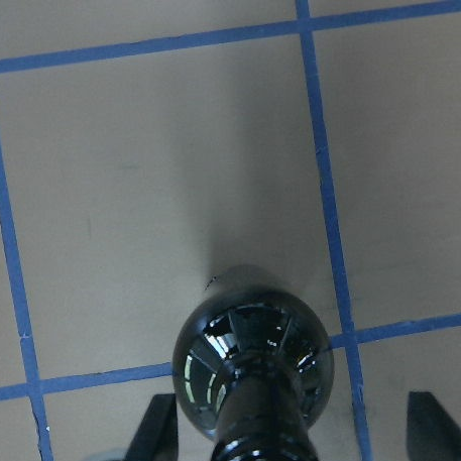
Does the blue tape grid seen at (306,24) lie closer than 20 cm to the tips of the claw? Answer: No.
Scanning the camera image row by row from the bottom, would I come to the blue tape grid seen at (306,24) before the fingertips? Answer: No.
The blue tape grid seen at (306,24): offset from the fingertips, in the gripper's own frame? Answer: Right: 2.7 cm; up: 20.1 cm; forward: 21.1 cm.
